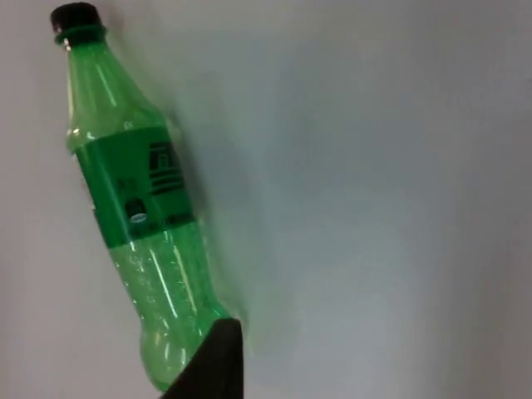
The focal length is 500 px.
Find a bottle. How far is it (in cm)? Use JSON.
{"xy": [119, 141], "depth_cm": 28.5}
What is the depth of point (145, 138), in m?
0.291
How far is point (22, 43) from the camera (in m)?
0.353
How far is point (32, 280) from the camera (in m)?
0.371
